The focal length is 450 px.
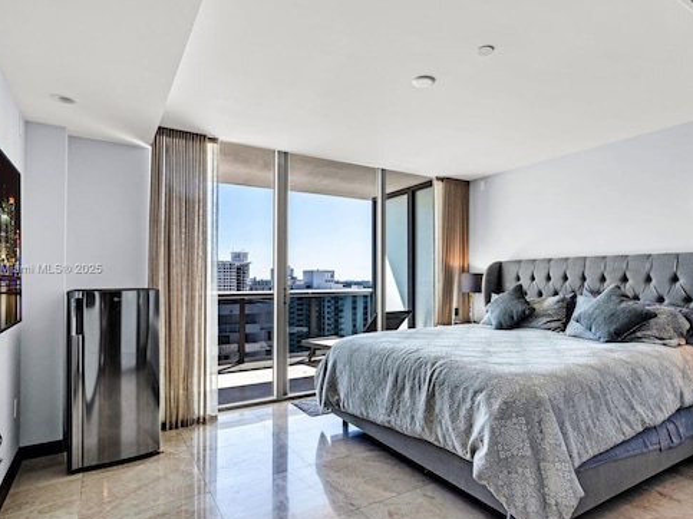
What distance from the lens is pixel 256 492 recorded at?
8.51 ft

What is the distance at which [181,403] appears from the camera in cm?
379

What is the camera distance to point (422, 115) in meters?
3.45

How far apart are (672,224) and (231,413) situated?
413cm

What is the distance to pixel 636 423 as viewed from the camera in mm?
2249

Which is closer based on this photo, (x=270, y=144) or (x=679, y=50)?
(x=679, y=50)

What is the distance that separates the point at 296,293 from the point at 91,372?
214 centimetres

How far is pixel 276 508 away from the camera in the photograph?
2401 mm

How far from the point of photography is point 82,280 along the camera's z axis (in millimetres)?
3557

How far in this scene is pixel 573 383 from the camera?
6.96 ft

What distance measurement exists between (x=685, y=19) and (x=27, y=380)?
451 cm

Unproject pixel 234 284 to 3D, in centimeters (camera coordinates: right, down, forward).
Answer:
(-107, 25, 443)

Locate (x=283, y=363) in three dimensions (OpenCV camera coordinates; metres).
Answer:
(-0.62, 1.03, 4.48)

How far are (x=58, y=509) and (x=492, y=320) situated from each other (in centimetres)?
347

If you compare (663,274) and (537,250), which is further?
(537,250)

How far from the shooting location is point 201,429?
3.73 meters

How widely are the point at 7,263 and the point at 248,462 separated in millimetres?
1818

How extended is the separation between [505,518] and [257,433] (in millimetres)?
2046

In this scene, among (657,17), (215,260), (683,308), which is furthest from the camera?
(215,260)

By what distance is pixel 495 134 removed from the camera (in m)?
3.84

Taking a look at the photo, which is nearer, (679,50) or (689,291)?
(679,50)

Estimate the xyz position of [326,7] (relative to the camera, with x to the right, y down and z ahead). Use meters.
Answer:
(-0.09, -1.18, 2.14)

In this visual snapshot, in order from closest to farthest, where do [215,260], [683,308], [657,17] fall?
1. [657,17]
2. [683,308]
3. [215,260]
